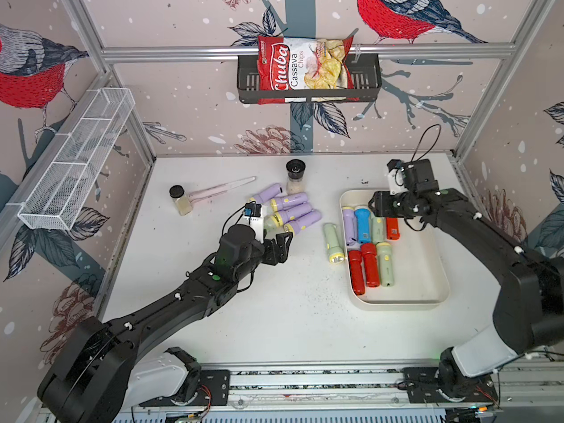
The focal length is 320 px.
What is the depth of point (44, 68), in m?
0.766
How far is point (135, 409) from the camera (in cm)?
72.4
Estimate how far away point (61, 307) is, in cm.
80.1
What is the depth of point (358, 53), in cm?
91.8
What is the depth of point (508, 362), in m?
0.552
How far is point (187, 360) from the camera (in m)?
0.659
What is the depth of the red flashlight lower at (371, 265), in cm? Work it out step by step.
Opposite edges: (369, 243), (373, 287)
True span ≈ 12.3 cm
Span in pixels = sqrt((373 - 369)^2 + (287 - 243)^2) = 44 px
Depth = focal length * true span / span in pixels = 320 * 12.3 / 44 = 89.5 cm
